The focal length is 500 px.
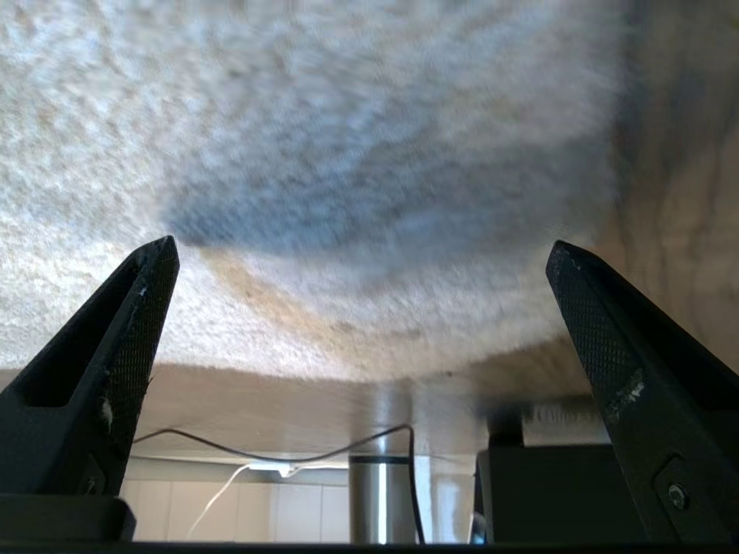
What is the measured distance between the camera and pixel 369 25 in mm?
83

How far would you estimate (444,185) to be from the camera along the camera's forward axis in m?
0.125

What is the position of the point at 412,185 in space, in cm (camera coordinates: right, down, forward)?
(1.0, -2.2, 12.4)

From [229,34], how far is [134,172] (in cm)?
5.1

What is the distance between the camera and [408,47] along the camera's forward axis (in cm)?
8.7

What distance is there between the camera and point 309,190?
12.5 cm

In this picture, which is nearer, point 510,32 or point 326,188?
point 510,32

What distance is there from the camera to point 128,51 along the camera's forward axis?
8.5cm

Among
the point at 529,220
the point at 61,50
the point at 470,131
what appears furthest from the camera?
the point at 529,220

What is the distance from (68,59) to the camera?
86mm

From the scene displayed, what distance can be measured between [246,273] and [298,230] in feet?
0.118

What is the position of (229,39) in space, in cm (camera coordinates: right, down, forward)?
(-2.4, -4.0, 8.4)

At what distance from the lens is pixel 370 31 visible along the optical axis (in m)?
0.084

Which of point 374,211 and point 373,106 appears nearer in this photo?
point 373,106

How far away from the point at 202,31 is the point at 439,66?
0.042m

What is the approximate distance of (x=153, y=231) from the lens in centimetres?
14.4

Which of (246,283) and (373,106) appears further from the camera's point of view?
(246,283)

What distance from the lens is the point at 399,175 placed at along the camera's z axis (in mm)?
120

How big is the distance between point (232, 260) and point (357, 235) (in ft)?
0.145

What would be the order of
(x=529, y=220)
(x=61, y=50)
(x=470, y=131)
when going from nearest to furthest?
(x=61, y=50), (x=470, y=131), (x=529, y=220)

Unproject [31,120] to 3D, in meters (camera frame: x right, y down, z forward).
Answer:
(-0.072, -0.033, 0.101)

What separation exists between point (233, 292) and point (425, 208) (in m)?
0.085

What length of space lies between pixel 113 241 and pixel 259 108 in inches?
3.15
